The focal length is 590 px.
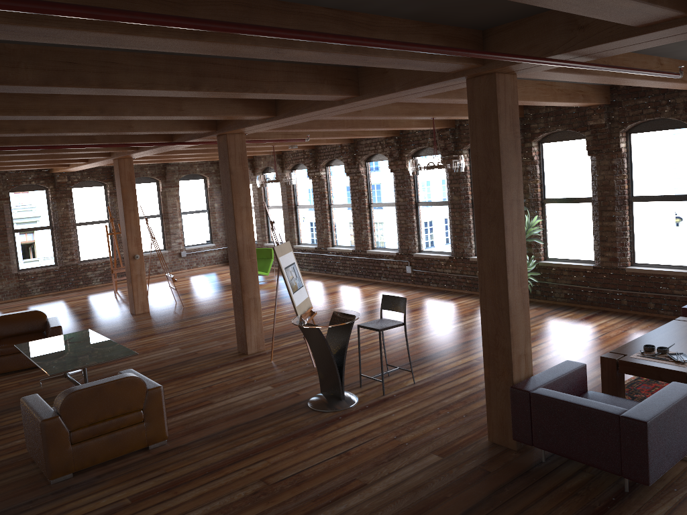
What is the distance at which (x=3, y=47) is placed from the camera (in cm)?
380

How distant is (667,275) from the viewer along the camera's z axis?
8436 millimetres

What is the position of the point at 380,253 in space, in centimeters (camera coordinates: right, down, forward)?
(81, 51, 1310)

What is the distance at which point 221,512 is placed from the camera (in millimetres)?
4343

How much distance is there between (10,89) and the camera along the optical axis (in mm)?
3968

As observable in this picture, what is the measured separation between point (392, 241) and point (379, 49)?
9289 mm

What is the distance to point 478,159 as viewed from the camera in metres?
4.85

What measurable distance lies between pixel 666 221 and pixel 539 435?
532 centimetres

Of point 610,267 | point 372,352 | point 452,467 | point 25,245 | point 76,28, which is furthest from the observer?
point 25,245

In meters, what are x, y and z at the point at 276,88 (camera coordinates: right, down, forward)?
(-0.57, -1.22, 5.10)

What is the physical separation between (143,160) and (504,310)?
1197cm

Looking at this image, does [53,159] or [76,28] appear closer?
[76,28]

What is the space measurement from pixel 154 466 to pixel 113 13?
13.7 ft

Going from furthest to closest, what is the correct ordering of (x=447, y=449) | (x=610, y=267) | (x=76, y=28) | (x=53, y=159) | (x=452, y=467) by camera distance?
(x=53, y=159)
(x=610, y=267)
(x=447, y=449)
(x=452, y=467)
(x=76, y=28)

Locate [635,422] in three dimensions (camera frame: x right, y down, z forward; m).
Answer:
(1.95, 1.29, 3.97)

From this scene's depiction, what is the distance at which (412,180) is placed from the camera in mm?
12242

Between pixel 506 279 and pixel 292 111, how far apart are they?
10.2ft

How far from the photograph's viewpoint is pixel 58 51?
4007mm

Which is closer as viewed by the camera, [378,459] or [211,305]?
[378,459]

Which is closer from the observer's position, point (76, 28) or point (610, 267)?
point (76, 28)

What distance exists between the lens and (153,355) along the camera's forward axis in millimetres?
8726

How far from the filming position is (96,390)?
518 cm

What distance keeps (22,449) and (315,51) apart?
15.9ft
